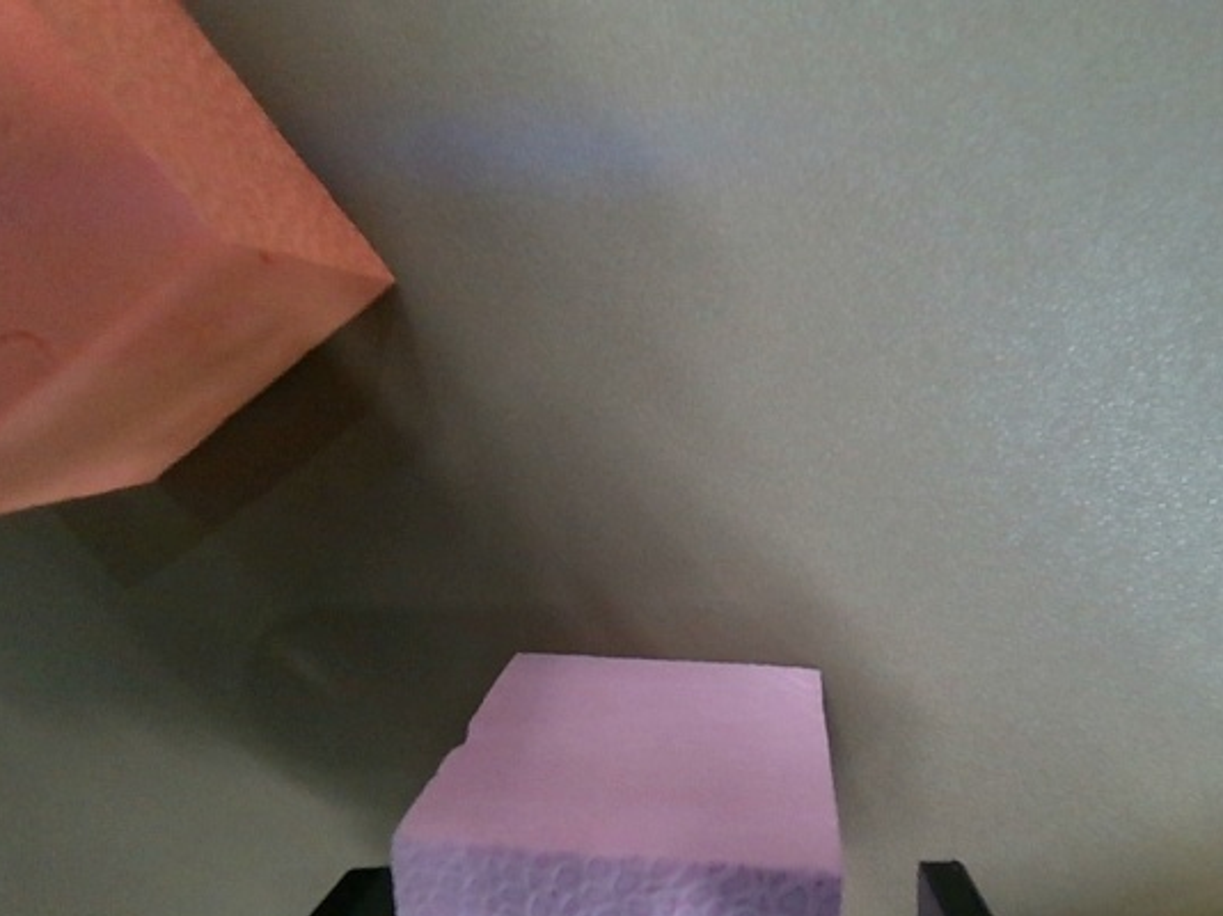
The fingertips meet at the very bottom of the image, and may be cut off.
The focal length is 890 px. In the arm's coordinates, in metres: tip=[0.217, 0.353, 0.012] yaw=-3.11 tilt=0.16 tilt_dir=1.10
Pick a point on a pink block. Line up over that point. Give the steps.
Pink block: pixel (617, 859)
Where the gripper would land: (659, 875)
Error right in the image ≈ 0.002 m
Error up in the image ≈ 0.033 m
Image right, in the arm's axes = (cos(yaw), sin(yaw)) = (cos(-3.11), sin(-3.11)) = (-1.000, -0.032)
Image up, in the arm's axes = (-sin(yaw), cos(yaw)) = (0.032, -1.000)
Move = error right × image right + error up × image up = 0.002 × (-1.000, -0.032) + 0.033 × (0.032, -1.000) = (-0.001, -0.033) m
Target = tip + move = (0.217, 0.353) + (-0.001, -0.033) = (0.216, 0.320) m
Length of the move = √((-0.001)² + (-0.033)²) = 0.033 m
Lined up already (within 0.02 m)? 0.033 ≥ 0.02, so no
